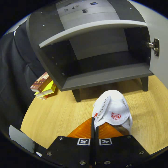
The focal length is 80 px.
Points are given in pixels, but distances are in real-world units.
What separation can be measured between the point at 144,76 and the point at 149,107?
5.39 inches

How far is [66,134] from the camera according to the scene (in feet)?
0.754

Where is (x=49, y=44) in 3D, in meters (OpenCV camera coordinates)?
(-0.125, -0.155, 0.214)

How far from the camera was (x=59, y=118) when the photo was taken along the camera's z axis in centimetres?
30.1

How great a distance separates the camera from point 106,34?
338 mm

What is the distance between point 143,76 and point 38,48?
1.095 feet

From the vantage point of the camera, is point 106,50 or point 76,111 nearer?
point 76,111

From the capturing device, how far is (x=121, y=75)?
21.6cm

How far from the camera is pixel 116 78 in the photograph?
0.214 m

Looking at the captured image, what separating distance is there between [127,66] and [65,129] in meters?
0.369

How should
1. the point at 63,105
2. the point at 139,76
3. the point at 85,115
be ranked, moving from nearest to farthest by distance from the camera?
the point at 139,76, the point at 85,115, the point at 63,105

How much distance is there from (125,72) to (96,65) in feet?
0.475

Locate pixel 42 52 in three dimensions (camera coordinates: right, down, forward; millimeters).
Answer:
(-127, -108, 187)

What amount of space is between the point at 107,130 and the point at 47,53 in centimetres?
27.2

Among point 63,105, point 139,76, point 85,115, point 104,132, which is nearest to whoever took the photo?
point 104,132

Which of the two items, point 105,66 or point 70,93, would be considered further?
point 70,93

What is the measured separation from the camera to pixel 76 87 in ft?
0.833

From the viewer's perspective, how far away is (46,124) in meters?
0.295

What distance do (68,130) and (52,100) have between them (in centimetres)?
23.8

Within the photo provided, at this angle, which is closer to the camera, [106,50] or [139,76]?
[139,76]

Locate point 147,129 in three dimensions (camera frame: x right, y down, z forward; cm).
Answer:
(19.7, 16.9, 13.5)

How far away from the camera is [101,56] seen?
40.5 centimetres

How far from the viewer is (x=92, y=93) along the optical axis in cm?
35.6
